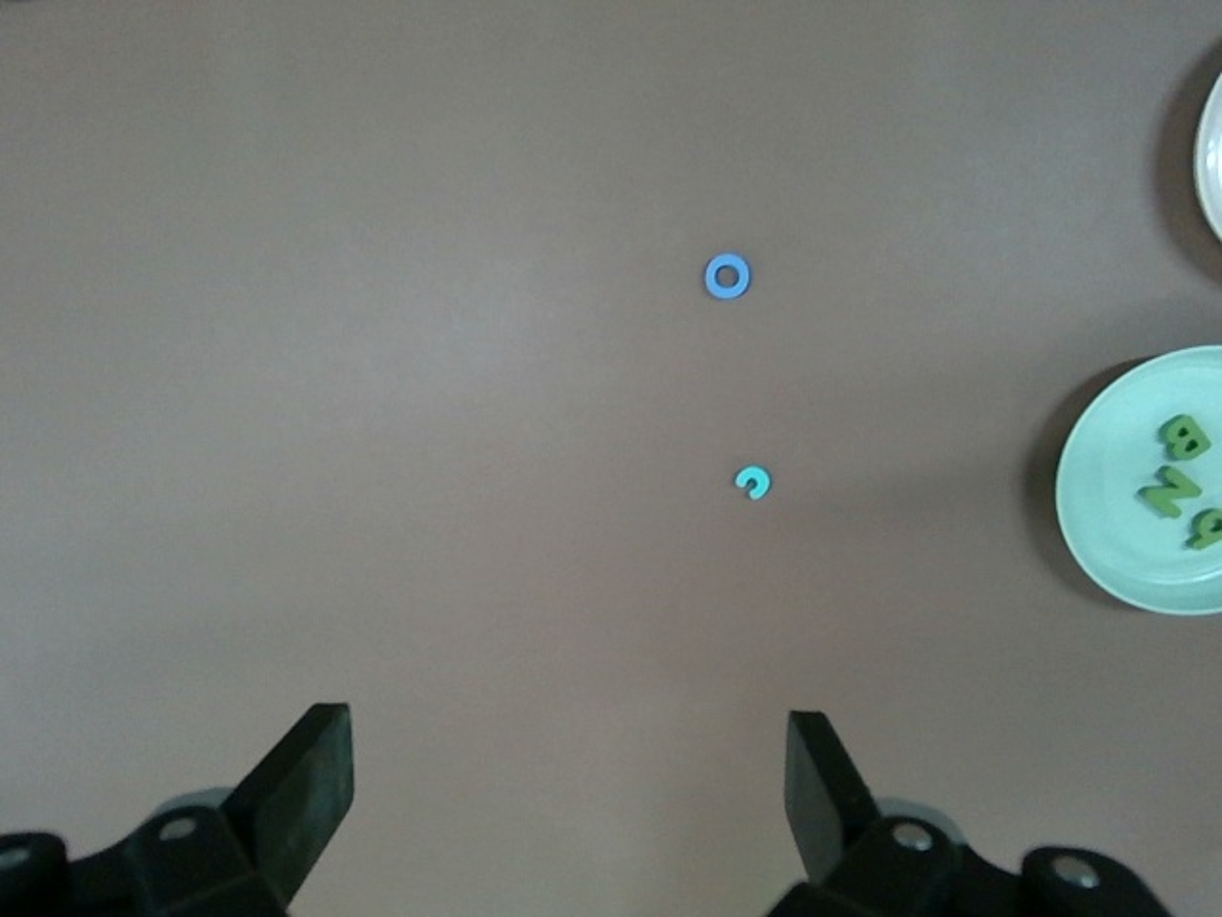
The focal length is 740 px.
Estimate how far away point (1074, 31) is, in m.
0.514
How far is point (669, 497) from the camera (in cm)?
59.6
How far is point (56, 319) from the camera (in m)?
0.621
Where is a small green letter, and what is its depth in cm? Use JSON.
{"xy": [1180, 488], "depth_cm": 54.5}
